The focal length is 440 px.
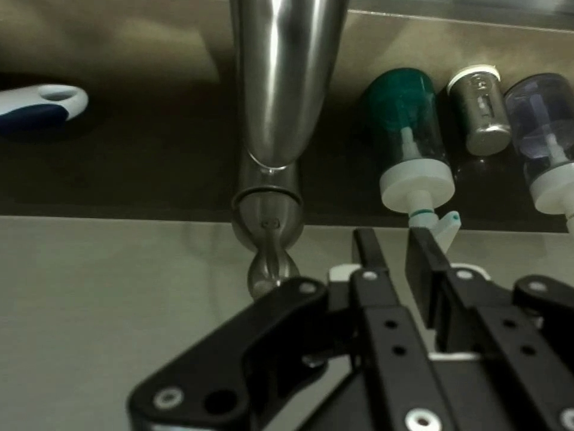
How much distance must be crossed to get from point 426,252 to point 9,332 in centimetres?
34.7

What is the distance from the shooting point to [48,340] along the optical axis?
0.36 meters

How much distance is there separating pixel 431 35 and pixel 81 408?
0.40 meters

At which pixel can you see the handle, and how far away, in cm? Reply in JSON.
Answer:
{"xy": [271, 251], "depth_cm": 26.9}

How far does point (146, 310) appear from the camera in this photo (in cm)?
36.9

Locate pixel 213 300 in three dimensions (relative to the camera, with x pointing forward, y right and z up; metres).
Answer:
(0.376, -0.062, -0.072)

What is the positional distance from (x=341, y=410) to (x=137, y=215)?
353 millimetres

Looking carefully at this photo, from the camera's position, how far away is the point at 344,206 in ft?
1.37

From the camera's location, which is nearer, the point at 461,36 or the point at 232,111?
the point at 461,36

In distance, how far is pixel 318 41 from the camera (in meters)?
0.14

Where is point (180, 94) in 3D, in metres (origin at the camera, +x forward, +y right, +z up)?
(0.410, -0.097, 0.110)

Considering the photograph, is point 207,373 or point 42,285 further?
point 42,285

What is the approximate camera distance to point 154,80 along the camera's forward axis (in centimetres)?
39.6

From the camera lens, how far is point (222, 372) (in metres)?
0.09

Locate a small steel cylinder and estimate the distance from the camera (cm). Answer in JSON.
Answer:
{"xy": [481, 114], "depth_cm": 35.7}

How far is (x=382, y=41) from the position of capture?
0.36m

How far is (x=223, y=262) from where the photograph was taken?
39.1cm

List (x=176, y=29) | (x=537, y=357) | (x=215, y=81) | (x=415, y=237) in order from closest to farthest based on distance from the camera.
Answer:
(x=537, y=357) < (x=415, y=237) < (x=176, y=29) < (x=215, y=81)

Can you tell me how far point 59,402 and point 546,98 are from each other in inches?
18.61
